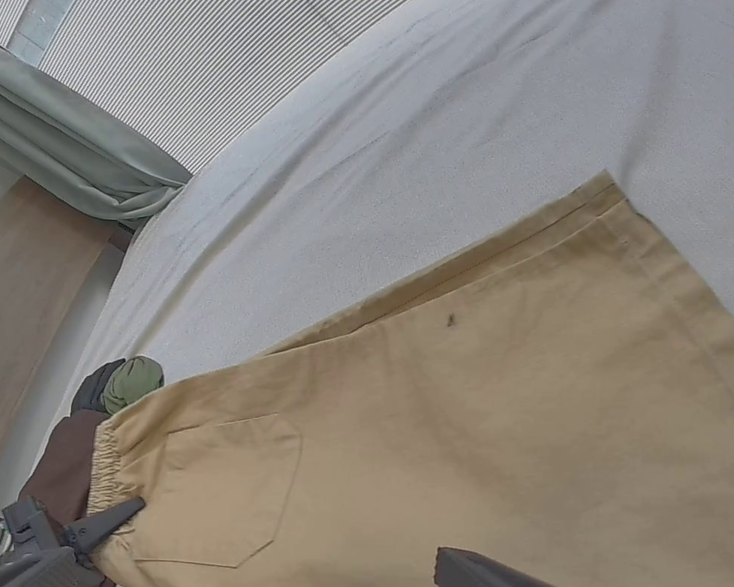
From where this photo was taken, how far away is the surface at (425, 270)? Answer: Approximately 28.3 centimetres.
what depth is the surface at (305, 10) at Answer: Approximately 103.4 centimetres.
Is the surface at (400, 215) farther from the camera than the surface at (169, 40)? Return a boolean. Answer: False
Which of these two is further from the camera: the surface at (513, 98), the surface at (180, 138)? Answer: The surface at (180, 138).
